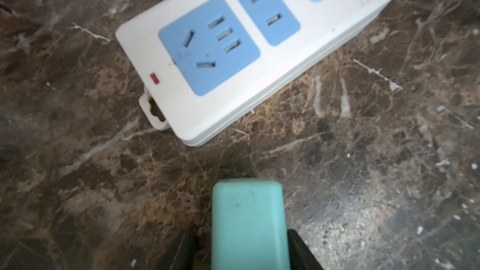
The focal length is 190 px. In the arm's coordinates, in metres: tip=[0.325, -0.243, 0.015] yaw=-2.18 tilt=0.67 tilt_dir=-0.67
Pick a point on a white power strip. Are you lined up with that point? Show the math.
White power strip: at (232, 37)
Where the gripper would land if lowered vertically: (237, 239)
Error right in the image ≈ -0.003 m
Error up in the image ≈ 0.087 m
Image right, in the arm's axes = (cos(yaw), sin(yaw)) = (cos(-2.18), sin(-2.18)) = (-0.572, -0.820)
Image up, in the arm's axes = (-sin(yaw), cos(yaw)) = (0.820, -0.572)
Move = error right * image right + error up * image up = -0.003 * (-0.572, -0.820) + 0.087 * (0.820, -0.572) = (0.073, -0.047) m
New position = tip + move = (0.325, -0.243) + (0.073, -0.047) = (0.398, -0.290) m
Distance to move = sqrt(0.073^2 + (-0.047)^2) = 0.087 m
Lined up (within 0.02 m)? 0.087 >= 0.02, so no
